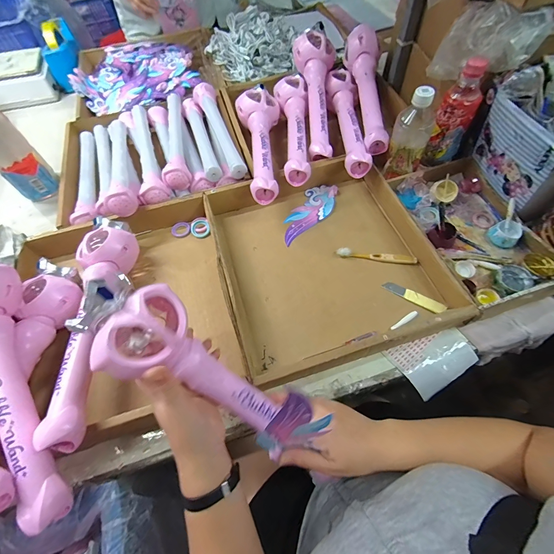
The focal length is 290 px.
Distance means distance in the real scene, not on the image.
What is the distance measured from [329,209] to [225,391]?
406 millimetres

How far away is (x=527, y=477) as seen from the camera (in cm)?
32.3

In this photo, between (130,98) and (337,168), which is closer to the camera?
(337,168)

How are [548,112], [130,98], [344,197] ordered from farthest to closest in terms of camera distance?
[130,98] → [344,197] → [548,112]

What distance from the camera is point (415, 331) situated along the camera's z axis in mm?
417

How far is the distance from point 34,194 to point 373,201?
0.736 meters

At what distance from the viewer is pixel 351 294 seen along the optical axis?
1.655ft

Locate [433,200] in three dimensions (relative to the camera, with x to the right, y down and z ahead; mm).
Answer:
(301, -148, 564)

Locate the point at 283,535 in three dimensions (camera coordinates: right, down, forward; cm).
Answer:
(0.9, 37.6, 42.6)

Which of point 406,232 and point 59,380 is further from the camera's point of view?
point 406,232

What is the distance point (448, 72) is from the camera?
507 mm

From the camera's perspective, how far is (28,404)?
14.36 inches

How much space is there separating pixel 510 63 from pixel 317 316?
49.0cm

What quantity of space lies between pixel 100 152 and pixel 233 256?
0.435 m

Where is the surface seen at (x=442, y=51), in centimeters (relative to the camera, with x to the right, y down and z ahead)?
(27.9, -38.0, 49.4)

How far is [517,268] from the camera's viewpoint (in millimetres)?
484

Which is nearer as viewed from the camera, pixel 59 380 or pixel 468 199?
pixel 59 380

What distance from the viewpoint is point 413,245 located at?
522 mm

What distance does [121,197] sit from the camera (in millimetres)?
514

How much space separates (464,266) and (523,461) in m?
0.290

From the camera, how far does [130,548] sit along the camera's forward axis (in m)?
0.339

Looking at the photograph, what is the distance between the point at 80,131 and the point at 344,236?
0.688m

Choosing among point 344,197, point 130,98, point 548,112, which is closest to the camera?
point 548,112
